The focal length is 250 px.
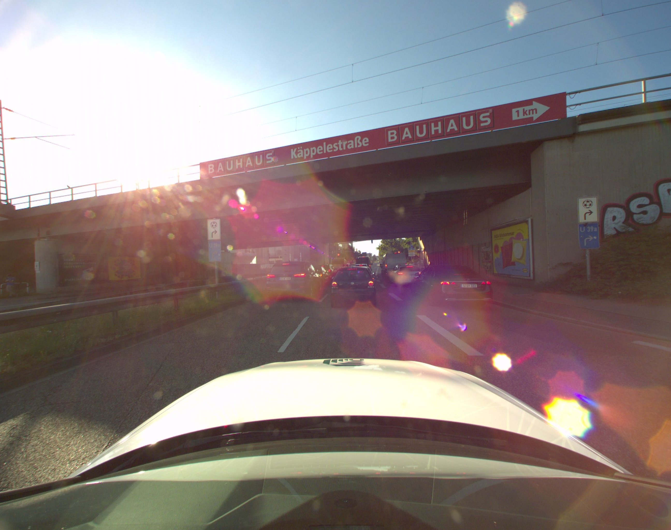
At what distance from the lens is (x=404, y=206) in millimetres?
16284

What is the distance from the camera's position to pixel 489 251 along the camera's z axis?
15.6 meters

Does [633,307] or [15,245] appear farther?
[15,245]

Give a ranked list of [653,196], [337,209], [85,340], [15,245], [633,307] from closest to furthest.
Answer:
[85,340] → [633,307] → [653,196] → [337,209] → [15,245]

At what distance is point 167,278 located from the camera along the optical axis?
33.4m

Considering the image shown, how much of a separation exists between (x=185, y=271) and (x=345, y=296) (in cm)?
3619

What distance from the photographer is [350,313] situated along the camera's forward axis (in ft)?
25.2

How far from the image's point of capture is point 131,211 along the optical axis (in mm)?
19304

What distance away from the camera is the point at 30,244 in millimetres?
25923

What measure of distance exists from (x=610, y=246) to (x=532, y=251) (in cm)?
239

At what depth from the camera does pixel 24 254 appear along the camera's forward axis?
124ft

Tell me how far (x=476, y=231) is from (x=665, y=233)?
869cm

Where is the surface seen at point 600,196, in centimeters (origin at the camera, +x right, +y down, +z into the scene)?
(1019, -261, 984)

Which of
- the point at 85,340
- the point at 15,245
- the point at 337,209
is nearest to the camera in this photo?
the point at 85,340

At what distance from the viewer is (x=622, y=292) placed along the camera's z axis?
23.5ft

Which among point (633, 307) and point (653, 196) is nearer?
point (633, 307)

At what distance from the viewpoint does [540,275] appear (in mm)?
10849

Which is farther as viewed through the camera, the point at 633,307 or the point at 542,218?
the point at 542,218

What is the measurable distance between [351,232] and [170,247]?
83.9ft

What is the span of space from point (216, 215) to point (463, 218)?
1999 centimetres

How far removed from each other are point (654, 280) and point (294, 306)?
11305 millimetres

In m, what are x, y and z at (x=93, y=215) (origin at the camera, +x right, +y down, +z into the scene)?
(-19.93, -3.86, 20.29)

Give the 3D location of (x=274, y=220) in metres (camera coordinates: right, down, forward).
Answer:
(-5.04, -3.22, 19.23)
